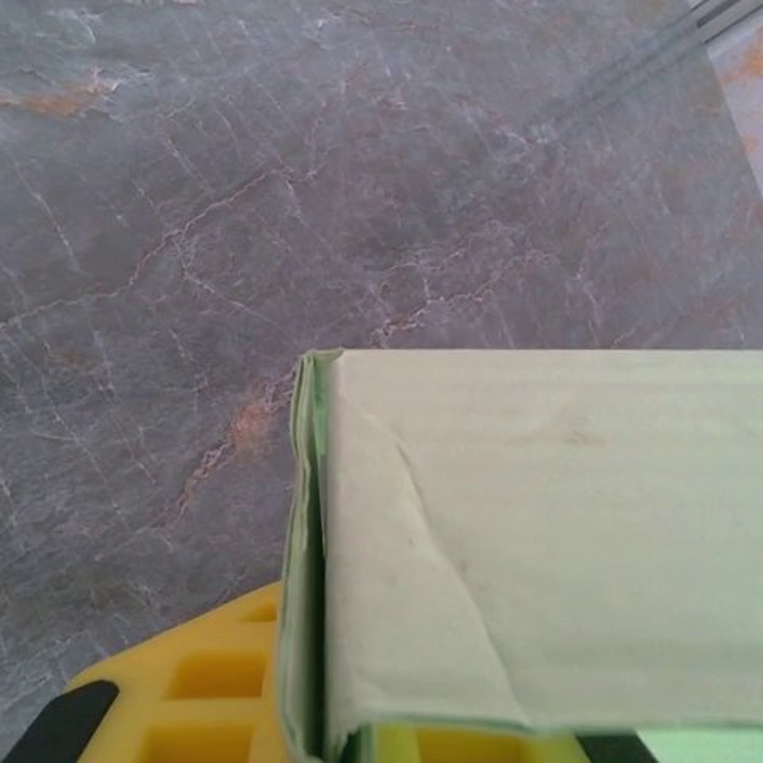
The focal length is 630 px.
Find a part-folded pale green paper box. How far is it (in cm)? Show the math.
Location: (544, 541)
Endpoints: (558, 352), (558, 728)
Size in the image = 728 - 352 = 376 px
True size ≈ 3.5 cm
Depth = focal length · true size / size in the image = 630 · 3.5 / 376 = 5.9 cm
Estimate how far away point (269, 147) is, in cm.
20.7
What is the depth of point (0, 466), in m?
0.134
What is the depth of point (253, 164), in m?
0.200
